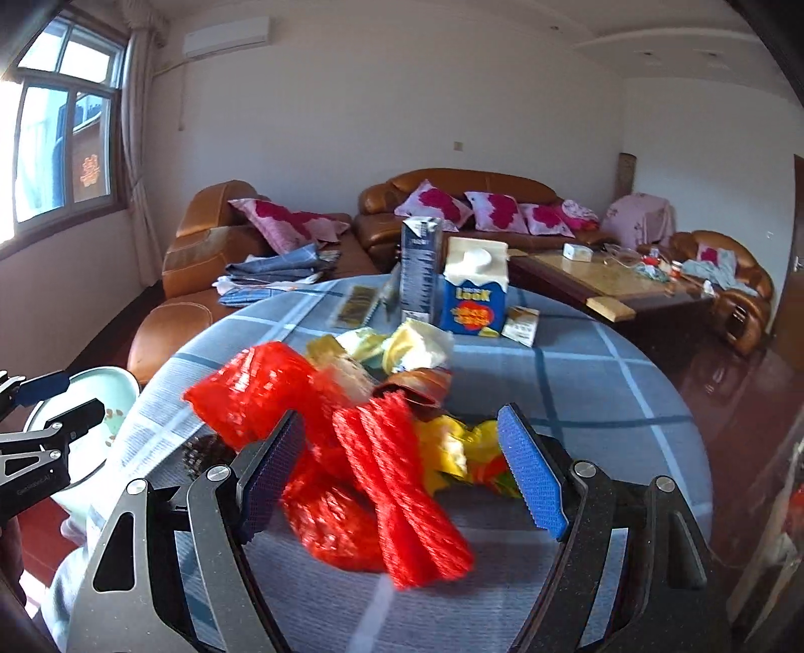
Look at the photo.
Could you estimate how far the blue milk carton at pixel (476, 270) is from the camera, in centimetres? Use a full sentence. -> The range from the camera to the blue milk carton at pixel (476, 270) is 33.0 centimetres.
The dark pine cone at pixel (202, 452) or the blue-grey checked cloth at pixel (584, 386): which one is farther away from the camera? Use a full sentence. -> Between the dark pine cone at pixel (202, 452) and the blue-grey checked cloth at pixel (584, 386), the one lying at greater depth is the blue-grey checked cloth.
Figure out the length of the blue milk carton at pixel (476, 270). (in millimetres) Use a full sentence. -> Lengthwise, the blue milk carton at pixel (476, 270) comes in at around 112 millimetres.
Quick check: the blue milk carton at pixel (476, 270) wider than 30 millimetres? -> Yes.
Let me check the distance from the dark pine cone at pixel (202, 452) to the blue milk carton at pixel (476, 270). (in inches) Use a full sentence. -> A string stretched from the dark pine cone at pixel (202, 452) to the blue milk carton at pixel (476, 270) would measure 12.0 inches.
